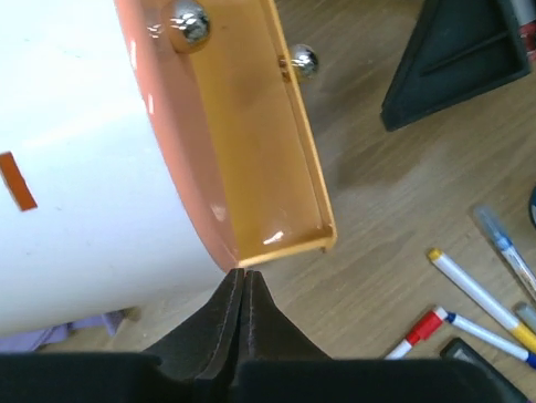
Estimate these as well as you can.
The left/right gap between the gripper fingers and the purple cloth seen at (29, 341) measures 198 millimeters to the left.
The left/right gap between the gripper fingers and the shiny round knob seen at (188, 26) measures 26 millimeters to the left.
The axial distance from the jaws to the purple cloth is 81 millimeters.
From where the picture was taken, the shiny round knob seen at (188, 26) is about 186 millimeters away.
